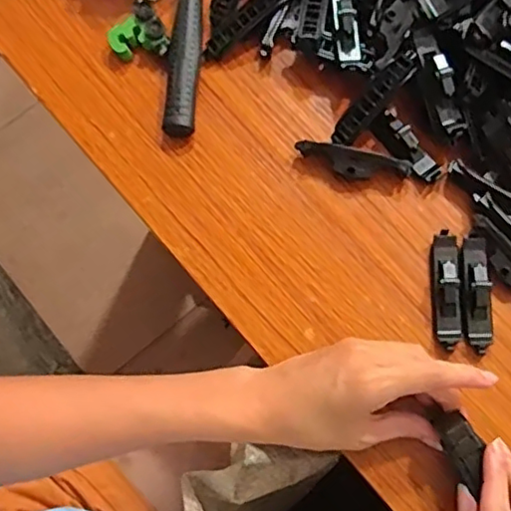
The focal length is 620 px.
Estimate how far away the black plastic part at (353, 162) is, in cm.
43.4
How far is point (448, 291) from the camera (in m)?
0.40
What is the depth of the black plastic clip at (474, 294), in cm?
40.8
